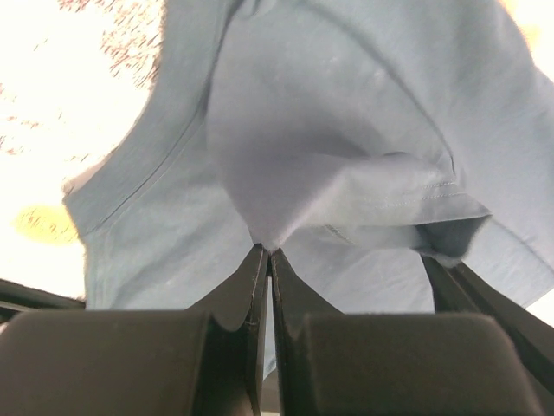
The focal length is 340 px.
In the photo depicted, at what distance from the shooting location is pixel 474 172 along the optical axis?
291mm

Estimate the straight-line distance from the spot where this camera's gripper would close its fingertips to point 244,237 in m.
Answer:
0.117

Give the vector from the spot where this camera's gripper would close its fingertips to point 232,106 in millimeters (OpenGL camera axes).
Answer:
(-20, 77, -42)

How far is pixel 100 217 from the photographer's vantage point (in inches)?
8.50

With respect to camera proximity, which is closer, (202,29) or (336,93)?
(202,29)

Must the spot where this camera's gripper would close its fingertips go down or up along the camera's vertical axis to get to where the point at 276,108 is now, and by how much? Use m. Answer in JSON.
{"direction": "up", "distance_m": 0.078}

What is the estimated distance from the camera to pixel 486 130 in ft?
0.862

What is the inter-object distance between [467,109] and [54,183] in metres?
0.278

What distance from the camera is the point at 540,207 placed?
1.174ft

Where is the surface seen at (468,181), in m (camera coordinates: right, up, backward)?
(0.175, 0.026, -0.296)

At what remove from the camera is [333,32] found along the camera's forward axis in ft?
0.606

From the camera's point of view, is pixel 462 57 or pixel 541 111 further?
pixel 541 111

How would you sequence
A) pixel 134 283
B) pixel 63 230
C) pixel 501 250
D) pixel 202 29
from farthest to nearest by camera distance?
pixel 501 250 → pixel 134 283 → pixel 63 230 → pixel 202 29

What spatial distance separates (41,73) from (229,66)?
0.295ft

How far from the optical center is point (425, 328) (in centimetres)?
3.2

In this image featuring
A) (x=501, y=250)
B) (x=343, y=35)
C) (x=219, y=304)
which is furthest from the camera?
(x=501, y=250)

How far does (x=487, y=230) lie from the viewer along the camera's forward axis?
358 mm

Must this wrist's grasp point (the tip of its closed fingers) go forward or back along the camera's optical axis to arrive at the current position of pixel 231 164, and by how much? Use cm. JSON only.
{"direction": "forward", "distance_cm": 4.7}

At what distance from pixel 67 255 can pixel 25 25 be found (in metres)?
0.141

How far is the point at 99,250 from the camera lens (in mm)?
232

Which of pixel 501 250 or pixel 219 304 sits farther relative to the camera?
pixel 501 250

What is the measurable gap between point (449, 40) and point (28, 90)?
0.237 metres

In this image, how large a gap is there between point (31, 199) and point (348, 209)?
185 millimetres

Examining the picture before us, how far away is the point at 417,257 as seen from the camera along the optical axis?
352 millimetres

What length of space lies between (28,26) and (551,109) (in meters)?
0.354

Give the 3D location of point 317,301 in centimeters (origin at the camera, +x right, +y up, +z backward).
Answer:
(1.2, -2.3, -8.6)

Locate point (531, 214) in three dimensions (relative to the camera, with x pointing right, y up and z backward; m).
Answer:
(0.282, -0.003, -0.362)
